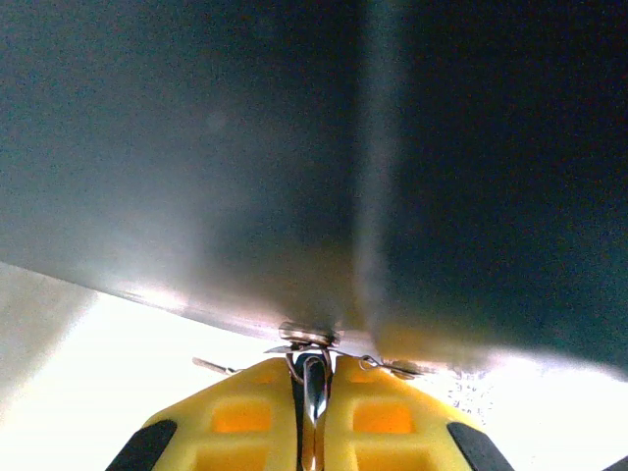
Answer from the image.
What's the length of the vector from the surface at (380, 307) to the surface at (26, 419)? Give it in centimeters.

about 8.3 centimeters

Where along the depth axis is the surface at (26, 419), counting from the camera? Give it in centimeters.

about 8.5 centimeters

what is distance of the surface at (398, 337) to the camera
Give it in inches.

about 3.0 inches

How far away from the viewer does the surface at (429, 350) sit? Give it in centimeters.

about 7.8 centimeters

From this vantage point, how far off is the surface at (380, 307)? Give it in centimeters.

about 6.4 centimeters

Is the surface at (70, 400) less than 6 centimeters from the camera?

no

